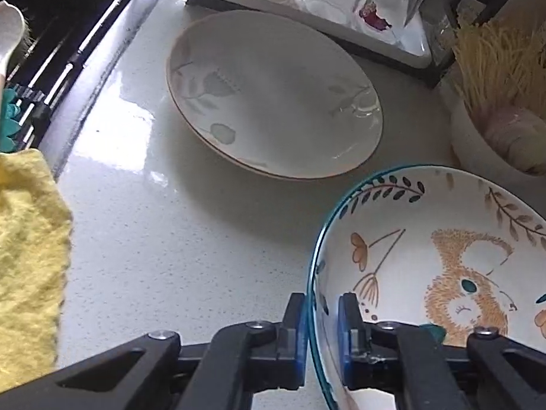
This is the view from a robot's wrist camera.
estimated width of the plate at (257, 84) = 18.2 cm
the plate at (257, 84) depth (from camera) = 37.3 cm
